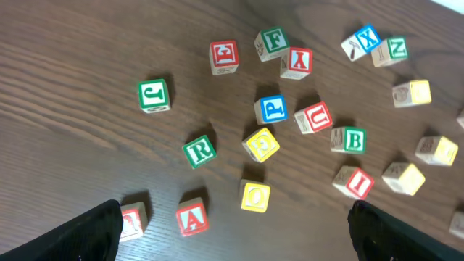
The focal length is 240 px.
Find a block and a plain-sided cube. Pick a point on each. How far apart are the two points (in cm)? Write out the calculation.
Block: pixel (271, 42), depth ≈ 28.3 cm
Plain-sided cube: pixel (437, 149), depth ≈ 31.0 cm
Gap in the image plane ≈ 26.1 cm
Depth gap = 31.0 - 28.3 = 2.7 cm
Distance = √(gap in the image plane² + depth gap²) = √(26.1² + 2.7²) = 26.2 cm
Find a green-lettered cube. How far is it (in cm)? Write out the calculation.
Pixel: (199, 149)
Edges: (188, 158), (211, 145)
Size in pixels = √((211 - 188)² + (158 - 145)²) = 26 px
True size ≈ 2.8 cm
Distance = focal length × true size / size in pixels = 240 × 2.8 / 26 = 25.8 cm
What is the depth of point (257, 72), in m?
0.309
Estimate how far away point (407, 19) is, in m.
0.352
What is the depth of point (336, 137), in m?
0.308
